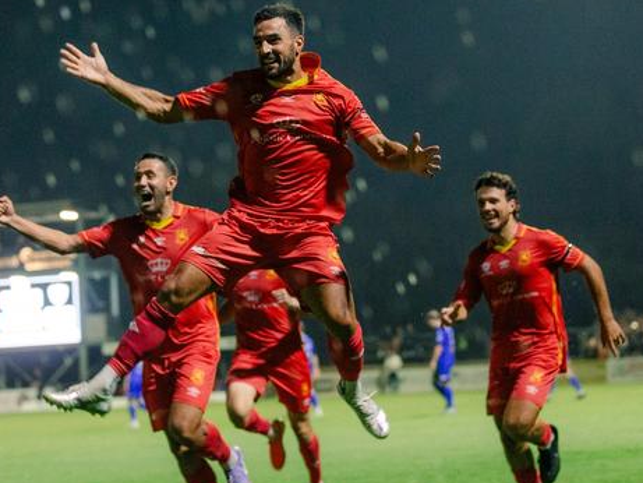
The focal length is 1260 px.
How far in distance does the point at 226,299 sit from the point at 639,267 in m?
67.4

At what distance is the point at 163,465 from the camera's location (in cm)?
1589

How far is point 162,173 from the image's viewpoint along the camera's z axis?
371 inches

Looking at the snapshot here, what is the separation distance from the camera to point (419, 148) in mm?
7332

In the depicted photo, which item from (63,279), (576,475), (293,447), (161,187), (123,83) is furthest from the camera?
(63,279)

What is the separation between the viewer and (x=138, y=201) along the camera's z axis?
930cm

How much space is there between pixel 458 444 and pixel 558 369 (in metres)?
7.88

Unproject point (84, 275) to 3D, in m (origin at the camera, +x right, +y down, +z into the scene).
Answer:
(-9.60, 1.38, 50.80)

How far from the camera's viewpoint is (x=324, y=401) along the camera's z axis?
130 feet

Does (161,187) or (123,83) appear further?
(161,187)

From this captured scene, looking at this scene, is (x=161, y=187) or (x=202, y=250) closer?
(x=202, y=250)

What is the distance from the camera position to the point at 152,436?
22930 mm

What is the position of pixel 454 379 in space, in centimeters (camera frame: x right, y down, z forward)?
(468, 485, 4445)

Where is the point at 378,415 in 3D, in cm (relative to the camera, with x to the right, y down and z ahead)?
(43, 130, 939)

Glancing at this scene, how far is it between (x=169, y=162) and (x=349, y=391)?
2.22 metres

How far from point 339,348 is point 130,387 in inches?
696

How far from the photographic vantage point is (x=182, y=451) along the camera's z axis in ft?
29.6

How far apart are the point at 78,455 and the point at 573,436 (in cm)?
735

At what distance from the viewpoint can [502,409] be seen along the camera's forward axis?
9.27 metres

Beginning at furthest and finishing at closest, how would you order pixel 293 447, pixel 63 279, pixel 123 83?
1. pixel 63 279
2. pixel 293 447
3. pixel 123 83

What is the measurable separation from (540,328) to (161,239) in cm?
291

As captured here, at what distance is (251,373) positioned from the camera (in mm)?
11156

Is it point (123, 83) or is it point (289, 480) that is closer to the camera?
point (123, 83)
